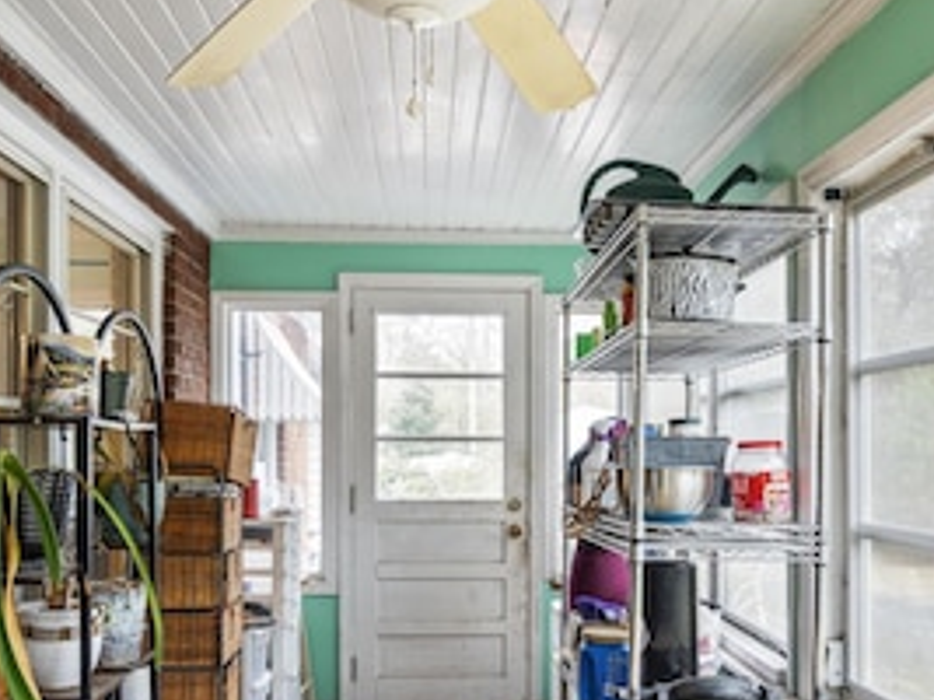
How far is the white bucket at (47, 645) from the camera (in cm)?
210.2
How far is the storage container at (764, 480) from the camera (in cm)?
243.4
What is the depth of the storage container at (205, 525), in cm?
304.3
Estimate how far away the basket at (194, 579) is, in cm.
304.3
